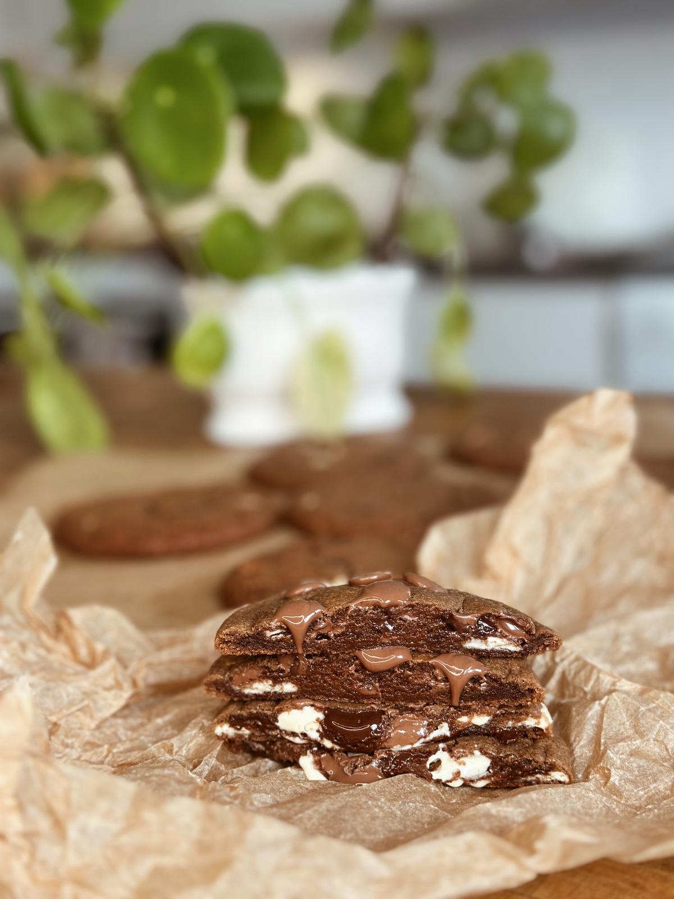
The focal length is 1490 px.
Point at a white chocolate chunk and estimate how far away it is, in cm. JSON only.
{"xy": [458, 767], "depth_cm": 41.5}
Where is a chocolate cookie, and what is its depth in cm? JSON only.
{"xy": [429, 761], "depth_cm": 41.7}
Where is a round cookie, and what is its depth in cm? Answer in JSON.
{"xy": [167, 521], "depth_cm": 61.0}
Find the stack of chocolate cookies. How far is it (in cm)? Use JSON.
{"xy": [389, 684], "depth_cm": 41.8}
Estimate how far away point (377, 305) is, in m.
0.756
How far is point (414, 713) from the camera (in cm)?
41.8
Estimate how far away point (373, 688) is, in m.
0.417
